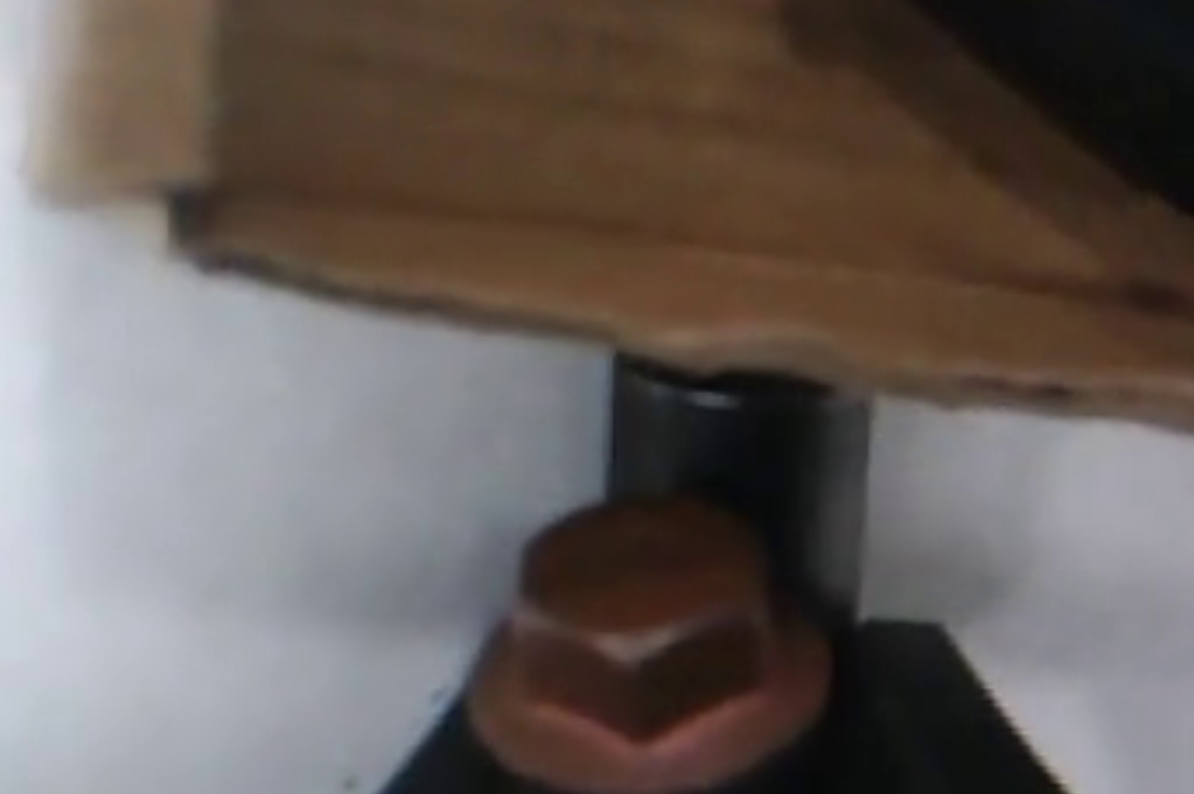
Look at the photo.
Input: What would you say the width of the bolt is (centimeters)?
Output: 1.8 centimetres.
Input: Determine the distance from the cardboard box near (421, 75) to the bolt near (649, 690). Report lengths in centimeters.
Output: 4.2 centimetres.
Input: The bolt — depth (centimeters)?
Output: 9.3 centimetres.
